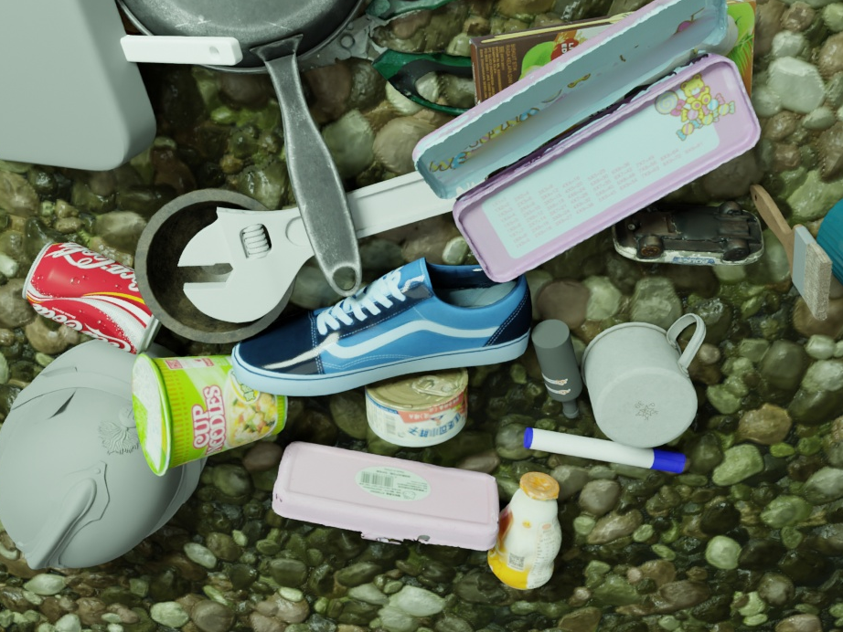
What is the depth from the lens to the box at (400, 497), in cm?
76.9
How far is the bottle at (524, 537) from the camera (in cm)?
77.5
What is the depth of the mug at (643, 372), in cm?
68.5
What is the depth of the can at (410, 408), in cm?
69.8
